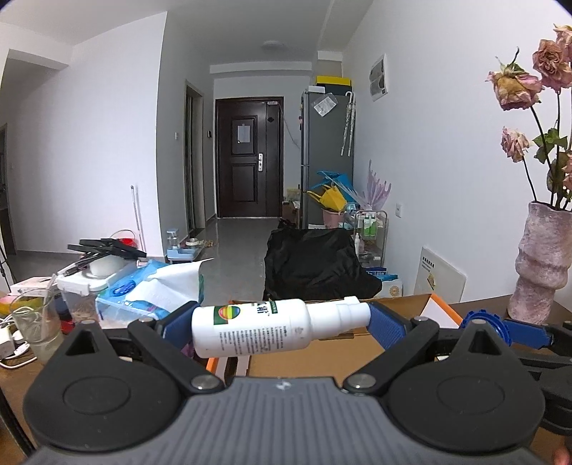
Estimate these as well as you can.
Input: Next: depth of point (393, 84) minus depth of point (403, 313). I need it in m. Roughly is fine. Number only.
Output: 1.2
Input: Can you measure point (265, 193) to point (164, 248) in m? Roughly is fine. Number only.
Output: 2.4
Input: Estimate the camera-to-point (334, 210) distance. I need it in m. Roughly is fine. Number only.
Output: 2.5
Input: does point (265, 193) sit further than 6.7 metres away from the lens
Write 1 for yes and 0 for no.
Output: 0
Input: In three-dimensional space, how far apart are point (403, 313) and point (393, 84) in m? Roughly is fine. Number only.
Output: 1.8
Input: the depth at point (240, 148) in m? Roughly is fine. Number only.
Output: 4.4
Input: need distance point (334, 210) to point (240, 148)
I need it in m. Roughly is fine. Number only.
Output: 2.6
